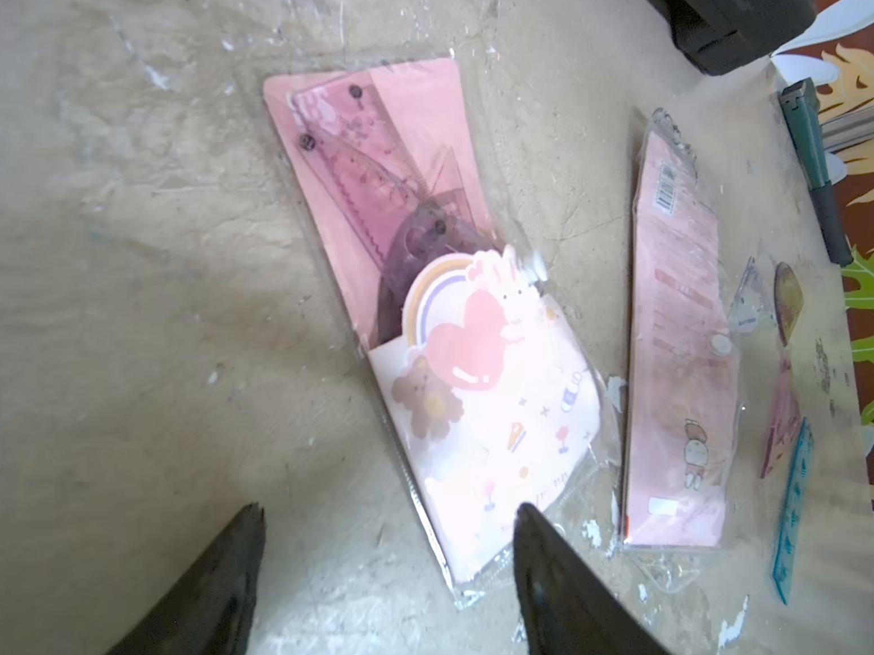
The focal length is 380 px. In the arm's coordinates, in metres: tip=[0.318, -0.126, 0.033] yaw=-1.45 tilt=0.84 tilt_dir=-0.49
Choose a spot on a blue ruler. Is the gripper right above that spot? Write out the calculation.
Blue ruler: at (803, 452)
Going straight down, the gripper lands at: (354, 506)
Gap right in the image ≈ 0.448 m
Gap up in the image ≈ -0.021 m, after correcting for the viewing angle (in raw pixels, the point is above the landing spot)
Image right, in the arm's axes = (cos(yaw), sin(yaw)) = (cos(-1.45), sin(-1.45)) = (0.121, -0.993)
Image up, in the arm's axes = (-sin(yaw), cos(yaw)) = (0.993, 0.121)
Move = gap right * image right + gap up * image up = 0.448 * (0.121, -0.993) + (-0.021) * (0.993, 0.121) = (0.033, -0.447) m
New position = tip + move = (0.318, -0.126) + (0.033, -0.447) = (0.351, -0.573) m
Length of the move = sqrt(0.033^2 + (-0.447)^2) = 0.448 m
Lined up (within 0.02 m)? 0.448 >= 0.02, so no
